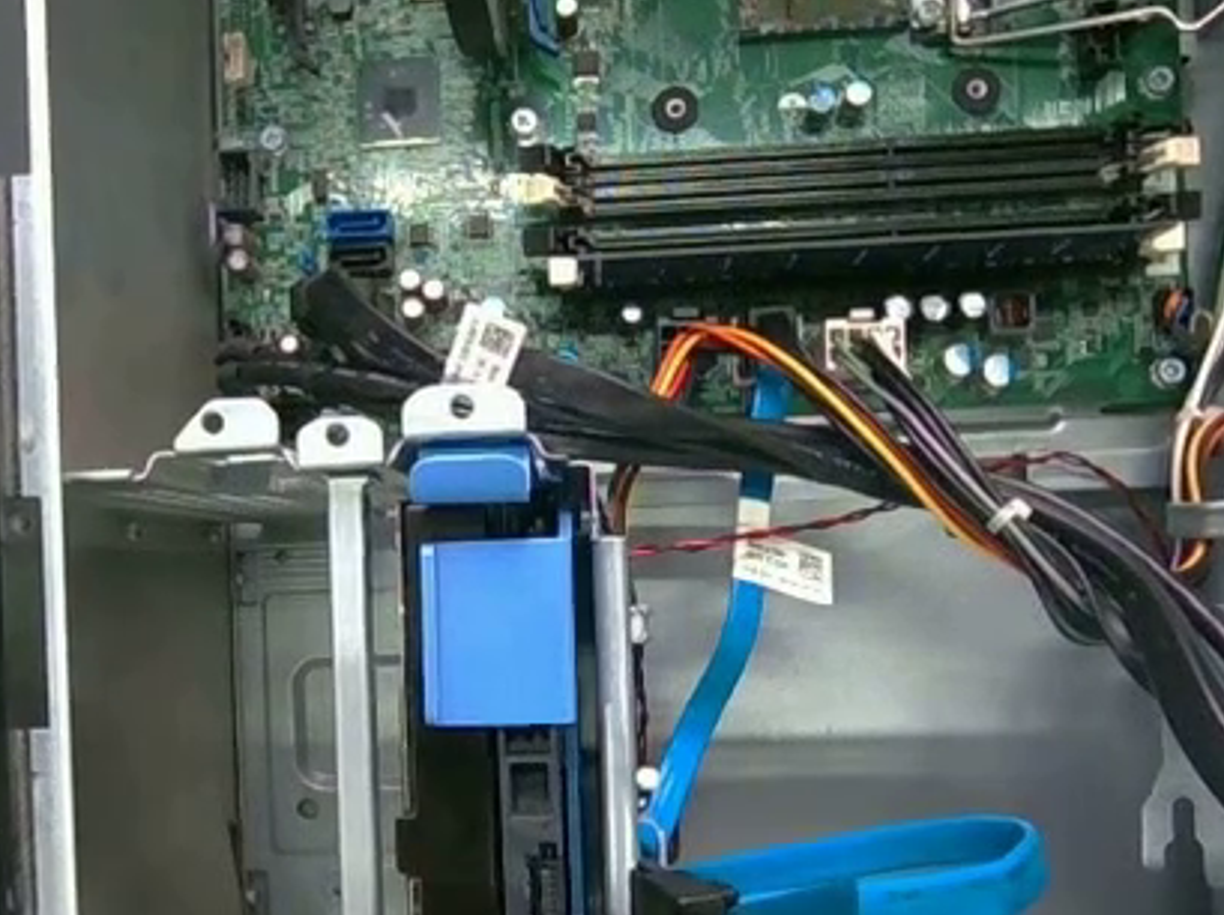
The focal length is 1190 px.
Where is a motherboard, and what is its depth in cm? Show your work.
Location: (623, 91)
Endpoints: (222, 124), (1183, 124)
Size in the image = 1183 − 222 = 961 px
True size ≈ 24.4 cm
Depth = focal length × true size ÷ size in the image = 1190 × 24.4 ÷ 961 = 30.2 cm
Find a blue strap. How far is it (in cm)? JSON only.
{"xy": [716, 683], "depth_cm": 25.6}
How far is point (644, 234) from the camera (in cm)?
29.7
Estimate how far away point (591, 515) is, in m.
0.180
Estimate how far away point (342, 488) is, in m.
0.174
